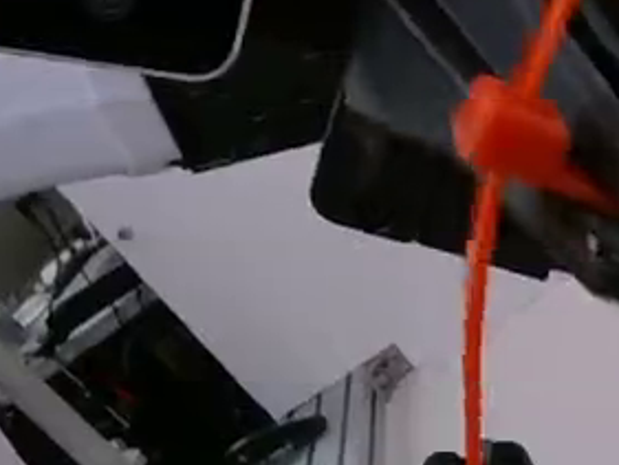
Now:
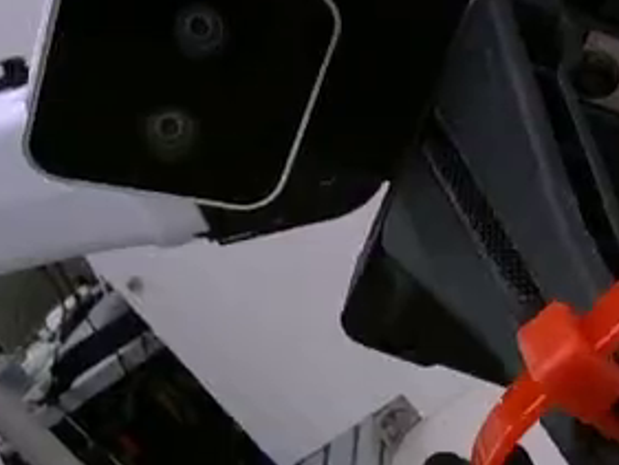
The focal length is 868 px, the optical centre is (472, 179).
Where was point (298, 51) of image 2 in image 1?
moved
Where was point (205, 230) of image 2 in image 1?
[178, 156]
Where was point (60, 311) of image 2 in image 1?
[55, 265]
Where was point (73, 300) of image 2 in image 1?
[68, 254]
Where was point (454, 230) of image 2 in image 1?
moved
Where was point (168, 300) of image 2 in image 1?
[158, 250]
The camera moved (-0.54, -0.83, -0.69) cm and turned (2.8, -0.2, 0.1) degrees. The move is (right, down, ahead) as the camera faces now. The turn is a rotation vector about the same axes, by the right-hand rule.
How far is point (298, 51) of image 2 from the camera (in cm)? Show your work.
Match in image 1: it moved, so can't triangulate
Depth by eye ~ 13.8 cm
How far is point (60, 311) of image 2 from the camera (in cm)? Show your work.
Match in image 1: (55, 265)
Lens distortion: small
Without the rotation = (55, 265) rotated by (-2.8, 0.2, -0.1) degrees = (56, 309)
Disparity in x = 56 - 60 = -4 px, too small to triangulate
Depth by eye ~ 197.5 cm
